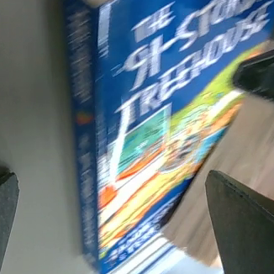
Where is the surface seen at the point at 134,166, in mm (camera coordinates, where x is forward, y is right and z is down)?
(176, -1, 16)

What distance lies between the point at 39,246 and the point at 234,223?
12.4 centimetres

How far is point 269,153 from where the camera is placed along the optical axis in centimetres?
23.4

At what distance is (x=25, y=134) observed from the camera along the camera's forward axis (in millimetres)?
137

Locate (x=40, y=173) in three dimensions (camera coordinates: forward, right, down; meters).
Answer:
(0.157, -0.048, 0.018)

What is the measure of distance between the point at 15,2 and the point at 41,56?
0.023 m

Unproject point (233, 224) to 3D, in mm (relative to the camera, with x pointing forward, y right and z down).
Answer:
(118, 34, 31)

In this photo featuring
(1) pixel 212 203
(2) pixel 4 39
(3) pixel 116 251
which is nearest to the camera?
(2) pixel 4 39

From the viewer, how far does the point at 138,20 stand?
117mm

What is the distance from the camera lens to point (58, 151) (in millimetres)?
159

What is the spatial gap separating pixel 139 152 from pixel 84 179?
3.2 cm

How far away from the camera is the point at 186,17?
13.6cm

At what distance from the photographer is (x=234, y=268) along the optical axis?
116 millimetres

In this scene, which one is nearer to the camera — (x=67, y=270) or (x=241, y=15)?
(x=241, y=15)

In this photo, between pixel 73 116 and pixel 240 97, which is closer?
pixel 73 116

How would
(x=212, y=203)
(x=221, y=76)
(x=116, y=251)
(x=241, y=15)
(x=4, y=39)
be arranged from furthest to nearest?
1. (x=116, y=251)
2. (x=221, y=76)
3. (x=241, y=15)
4. (x=212, y=203)
5. (x=4, y=39)

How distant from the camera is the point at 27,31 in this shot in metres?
0.113

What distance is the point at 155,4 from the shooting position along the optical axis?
119 millimetres

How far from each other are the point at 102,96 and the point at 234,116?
136 millimetres

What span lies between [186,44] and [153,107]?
0.031 metres

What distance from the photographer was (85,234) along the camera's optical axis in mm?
213

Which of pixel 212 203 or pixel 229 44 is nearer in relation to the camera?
pixel 212 203

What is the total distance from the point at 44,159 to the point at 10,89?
0.147 ft
